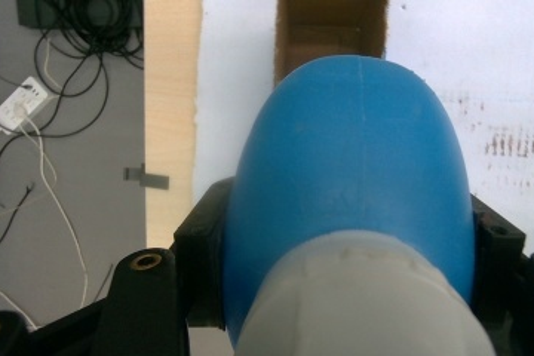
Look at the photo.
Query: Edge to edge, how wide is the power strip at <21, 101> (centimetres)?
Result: 10.5 cm
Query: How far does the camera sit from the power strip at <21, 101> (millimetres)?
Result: 1158 mm
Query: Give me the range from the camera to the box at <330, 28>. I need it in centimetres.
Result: 43.5 cm
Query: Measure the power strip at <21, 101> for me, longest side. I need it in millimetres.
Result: 220 mm
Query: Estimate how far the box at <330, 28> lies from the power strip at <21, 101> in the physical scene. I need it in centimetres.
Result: 128.0 cm
